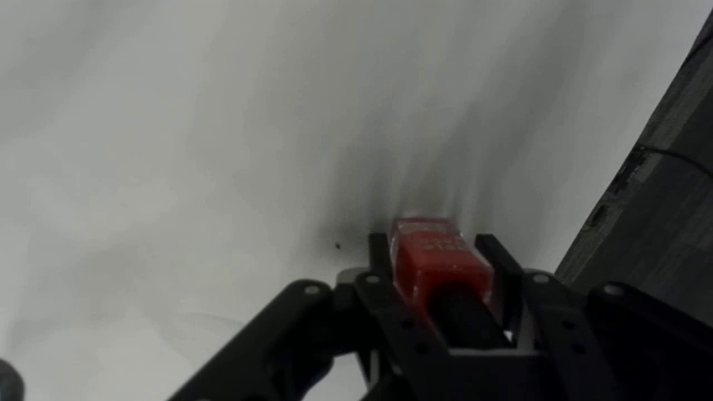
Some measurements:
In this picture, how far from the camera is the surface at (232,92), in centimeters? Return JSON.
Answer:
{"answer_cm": 15.0}
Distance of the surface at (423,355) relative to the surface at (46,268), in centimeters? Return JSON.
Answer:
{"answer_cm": 16.6}
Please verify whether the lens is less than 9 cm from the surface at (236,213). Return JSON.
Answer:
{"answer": false}
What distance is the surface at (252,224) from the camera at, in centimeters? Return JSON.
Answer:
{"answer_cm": 17.2}
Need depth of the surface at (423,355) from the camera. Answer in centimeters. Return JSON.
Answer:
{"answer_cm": 8.7}
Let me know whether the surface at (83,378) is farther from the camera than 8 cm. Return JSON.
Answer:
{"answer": true}
